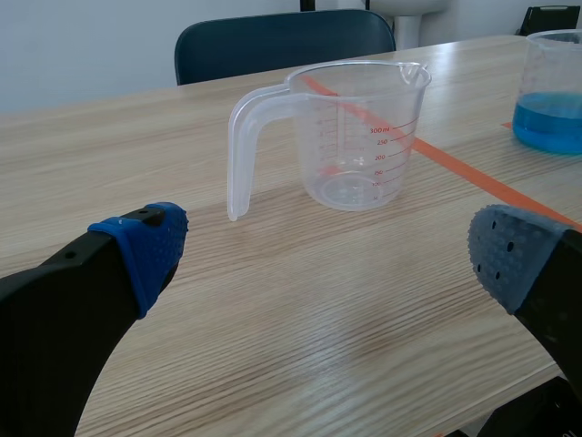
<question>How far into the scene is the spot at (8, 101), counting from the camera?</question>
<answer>About 853 millimetres.</answer>
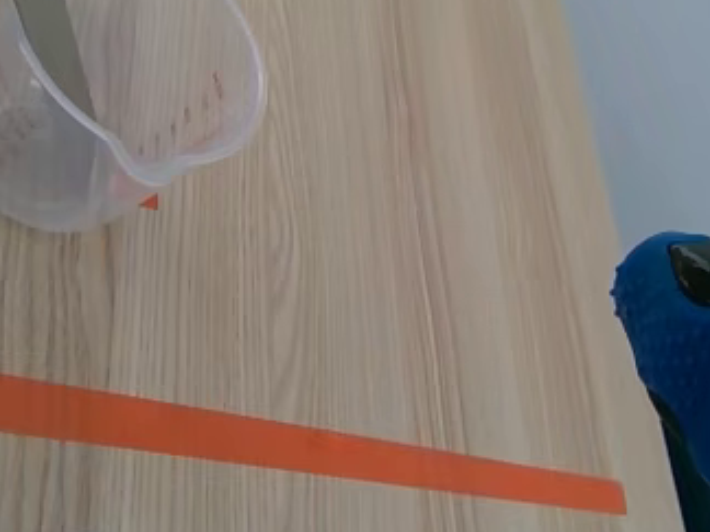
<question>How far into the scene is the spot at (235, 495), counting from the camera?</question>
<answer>About 344 millimetres.</answer>
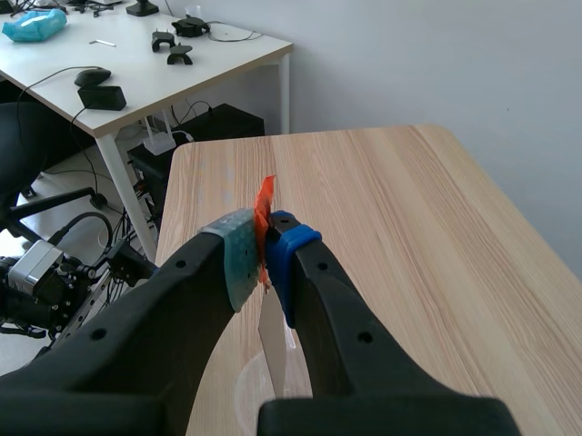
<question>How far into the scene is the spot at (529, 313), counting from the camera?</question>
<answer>About 464 millimetres.</answer>
